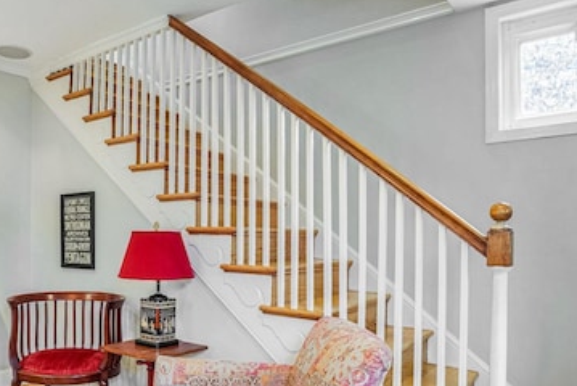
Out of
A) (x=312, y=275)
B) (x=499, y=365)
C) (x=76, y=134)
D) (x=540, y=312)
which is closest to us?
(x=499, y=365)

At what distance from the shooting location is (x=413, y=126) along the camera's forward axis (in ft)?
10.7

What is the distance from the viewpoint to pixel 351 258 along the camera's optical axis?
3.36 meters

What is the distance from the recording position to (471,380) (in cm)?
271

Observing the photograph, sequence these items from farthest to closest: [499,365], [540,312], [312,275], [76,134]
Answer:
[76,134]
[540,312]
[312,275]
[499,365]

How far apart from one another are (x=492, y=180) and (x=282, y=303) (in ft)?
4.73

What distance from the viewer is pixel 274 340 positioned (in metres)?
2.47

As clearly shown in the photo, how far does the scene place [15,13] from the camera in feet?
9.29

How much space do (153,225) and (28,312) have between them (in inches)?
41.8

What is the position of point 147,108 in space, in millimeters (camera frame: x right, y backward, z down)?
(-993, -3284, -586)

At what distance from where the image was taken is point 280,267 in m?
2.50

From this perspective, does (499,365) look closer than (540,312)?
Yes

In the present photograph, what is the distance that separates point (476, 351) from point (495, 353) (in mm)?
1024

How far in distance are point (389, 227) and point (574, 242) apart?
94 centimetres

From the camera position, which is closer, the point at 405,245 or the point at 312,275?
the point at 312,275

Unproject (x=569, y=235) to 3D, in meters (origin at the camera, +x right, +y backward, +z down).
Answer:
(1.44, -2.86, 0.24)

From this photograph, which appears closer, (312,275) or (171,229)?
(312,275)

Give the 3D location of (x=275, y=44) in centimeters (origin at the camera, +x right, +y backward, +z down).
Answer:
(-13, -378, -111)

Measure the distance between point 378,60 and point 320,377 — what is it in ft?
7.71

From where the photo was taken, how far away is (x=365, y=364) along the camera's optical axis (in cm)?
149

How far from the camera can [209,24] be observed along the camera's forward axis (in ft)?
13.4

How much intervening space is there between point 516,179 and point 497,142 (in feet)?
0.77

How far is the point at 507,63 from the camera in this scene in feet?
10.3
